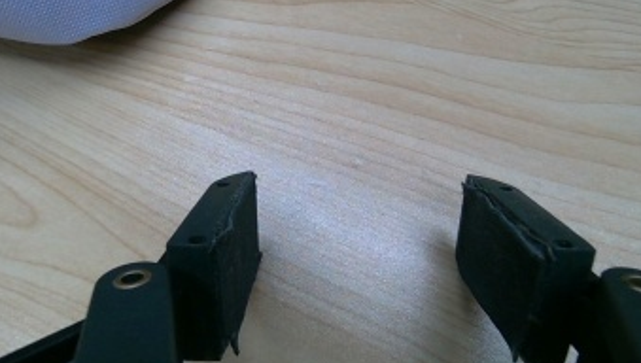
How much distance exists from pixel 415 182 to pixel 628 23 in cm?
11.2

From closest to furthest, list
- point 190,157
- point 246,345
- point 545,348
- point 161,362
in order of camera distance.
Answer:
point 161,362 → point 545,348 → point 246,345 → point 190,157

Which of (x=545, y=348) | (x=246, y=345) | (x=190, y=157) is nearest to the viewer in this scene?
(x=545, y=348)

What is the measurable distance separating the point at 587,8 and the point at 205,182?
156mm

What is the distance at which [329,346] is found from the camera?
0.094 metres

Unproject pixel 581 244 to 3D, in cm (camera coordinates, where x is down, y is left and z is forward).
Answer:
(1.0, -4.2, 6.5)

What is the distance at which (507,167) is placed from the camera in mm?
120

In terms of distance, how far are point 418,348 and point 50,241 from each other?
0.323ft

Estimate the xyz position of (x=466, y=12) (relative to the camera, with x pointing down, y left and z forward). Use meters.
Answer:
(-0.064, -0.055, 0.156)

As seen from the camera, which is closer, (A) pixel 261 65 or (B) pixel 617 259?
(B) pixel 617 259

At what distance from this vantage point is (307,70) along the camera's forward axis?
14.0cm

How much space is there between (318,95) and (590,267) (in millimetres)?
93

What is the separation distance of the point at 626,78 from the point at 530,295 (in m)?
0.112

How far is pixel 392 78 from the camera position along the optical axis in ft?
0.454

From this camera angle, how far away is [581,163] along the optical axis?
0.395ft

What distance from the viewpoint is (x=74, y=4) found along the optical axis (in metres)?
0.122

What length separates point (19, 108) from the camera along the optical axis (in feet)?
0.434

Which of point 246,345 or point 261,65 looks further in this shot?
point 261,65

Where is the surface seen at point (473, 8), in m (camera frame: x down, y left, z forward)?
(-0.066, -0.058, 0.157)

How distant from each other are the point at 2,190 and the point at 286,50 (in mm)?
97

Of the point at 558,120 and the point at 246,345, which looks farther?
the point at 558,120

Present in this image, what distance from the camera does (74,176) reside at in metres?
0.119

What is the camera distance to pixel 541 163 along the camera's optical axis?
121 mm
